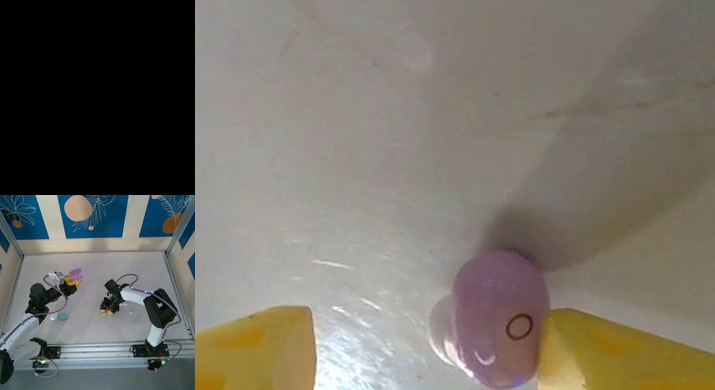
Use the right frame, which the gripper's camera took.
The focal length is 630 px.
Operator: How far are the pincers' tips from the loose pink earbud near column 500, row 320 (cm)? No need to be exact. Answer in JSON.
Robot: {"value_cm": 1}
